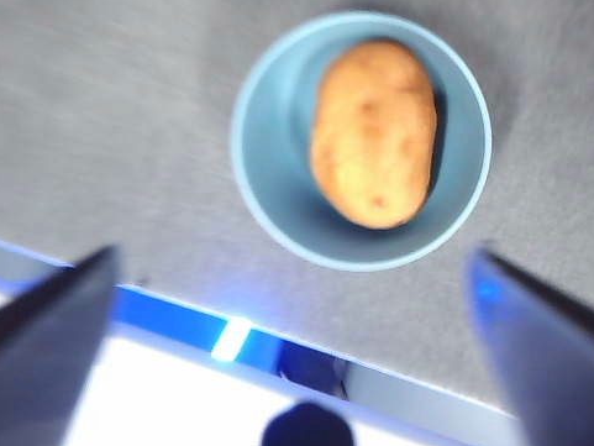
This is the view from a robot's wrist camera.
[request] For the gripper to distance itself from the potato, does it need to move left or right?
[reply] left
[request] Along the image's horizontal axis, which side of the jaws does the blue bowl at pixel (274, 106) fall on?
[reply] left
